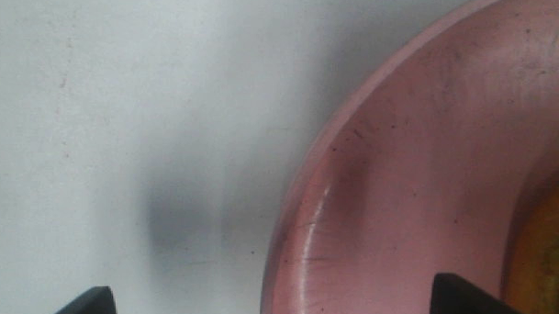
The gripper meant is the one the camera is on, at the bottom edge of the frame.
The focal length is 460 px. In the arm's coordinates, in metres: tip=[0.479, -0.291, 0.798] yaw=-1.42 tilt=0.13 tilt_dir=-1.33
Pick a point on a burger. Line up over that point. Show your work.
Burger: pixel (542, 255)
Where the gripper would land: (246, 237)
Error right in the picture ≈ 0.096 m
Error up in the picture ≈ 0.000 m
Picture right, in the arm's axes = (cos(yaw), sin(yaw)) = (cos(-1.42), sin(-1.42)) = (0.150, -0.989)
Picture up, in the arm's axes = (-sin(yaw), cos(yaw)) = (0.989, 0.150)
Move = error right × picture right + error up × picture up = 0.096 × (0.150, -0.989) + 0.000 × (0.989, 0.150) = (0.014, -0.095) m
New position = tip + move = (0.479, -0.291) + (0.014, -0.095) = (0.493, -0.386) m
Length of the move = √(0.014² + (-0.095)²) = 0.096 m
Already lined up (within 0.02 m)? 0.096 ≥ 0.02, so no
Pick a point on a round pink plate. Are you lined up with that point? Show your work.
Round pink plate: pixel (384, 265)
Where the gripper would land: (246, 237)
Error right in the picture ≈ 0.048 m
Error up in the picture ≈ -0.008 m
Picture right, in the arm's axes = (cos(yaw), sin(yaw)) = (cos(-1.42), sin(-1.42)) = (0.150, -0.989)
Picture up, in the arm's axes = (-sin(yaw), cos(yaw)) = (0.989, 0.150)
Move = error right × picture right + error up × picture up = 0.048 × (0.150, -0.989) + (-0.008) × (0.989, 0.150) = (-0.001, -0.049) m
New position = tip + move = (0.479, -0.291) + (-0.001, -0.049) = (0.478, -0.340) m
Length of the move = √((-0.001)² + (-0.049)²) = 0.049 m
Lined up (within 0.02 m)? 0.049 ≥ 0.02, so no
